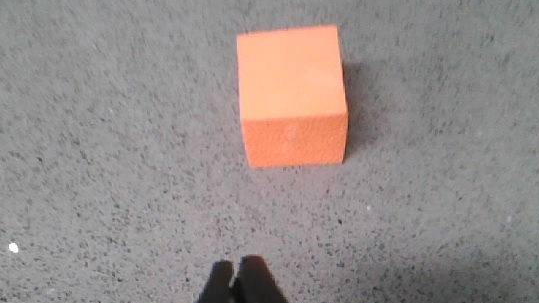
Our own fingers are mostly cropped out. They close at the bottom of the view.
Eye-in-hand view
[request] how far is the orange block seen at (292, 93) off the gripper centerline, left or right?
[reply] 26 mm right
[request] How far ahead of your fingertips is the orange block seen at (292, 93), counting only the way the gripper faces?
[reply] approximately 169 mm
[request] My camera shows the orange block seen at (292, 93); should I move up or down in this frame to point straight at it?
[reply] up
